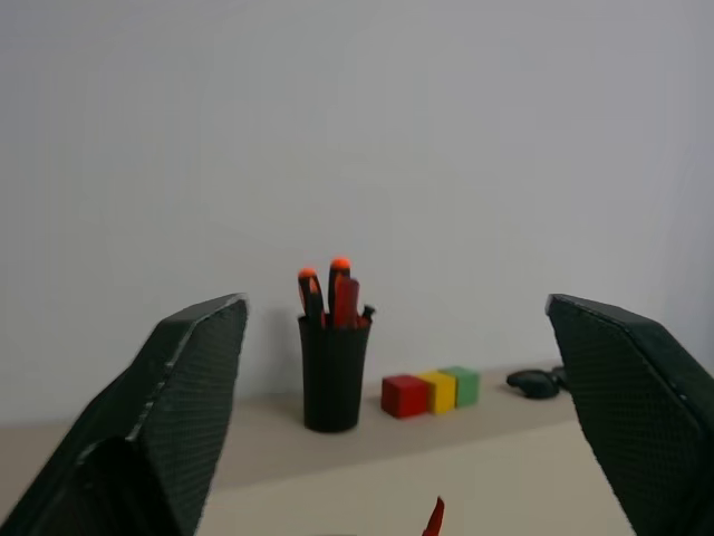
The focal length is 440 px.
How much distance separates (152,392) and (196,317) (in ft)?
0.060

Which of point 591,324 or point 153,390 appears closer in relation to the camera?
point 153,390

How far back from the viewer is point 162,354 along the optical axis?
0.219 feet

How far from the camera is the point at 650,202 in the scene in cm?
84.5

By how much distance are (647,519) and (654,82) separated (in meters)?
0.992

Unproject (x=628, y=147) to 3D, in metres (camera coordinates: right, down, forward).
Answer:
(0.503, -0.231, 0.808)

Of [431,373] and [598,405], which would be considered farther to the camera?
[431,373]

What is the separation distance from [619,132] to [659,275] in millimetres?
308

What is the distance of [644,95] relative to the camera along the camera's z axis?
2.664 feet

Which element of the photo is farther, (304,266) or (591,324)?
(304,266)

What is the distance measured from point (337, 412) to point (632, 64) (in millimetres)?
810

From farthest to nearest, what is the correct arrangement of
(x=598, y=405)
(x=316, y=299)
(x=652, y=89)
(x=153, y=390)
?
(x=652, y=89), (x=316, y=299), (x=598, y=405), (x=153, y=390)

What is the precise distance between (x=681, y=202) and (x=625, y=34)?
35.2 centimetres

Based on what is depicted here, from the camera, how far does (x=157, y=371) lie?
0.064 metres

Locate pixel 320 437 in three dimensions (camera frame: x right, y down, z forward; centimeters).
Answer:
(-3.8, 16.9, 44.8)

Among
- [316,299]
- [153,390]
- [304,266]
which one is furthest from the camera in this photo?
[304,266]

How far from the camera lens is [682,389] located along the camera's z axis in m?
0.061

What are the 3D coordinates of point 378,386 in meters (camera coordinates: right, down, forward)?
(0.029, 0.158, 0.603)

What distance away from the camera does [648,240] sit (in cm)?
85.6

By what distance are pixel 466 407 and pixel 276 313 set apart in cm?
26.6

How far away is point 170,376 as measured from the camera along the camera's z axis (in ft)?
0.209

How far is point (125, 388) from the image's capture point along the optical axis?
0.062 meters

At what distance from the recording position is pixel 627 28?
2.542ft
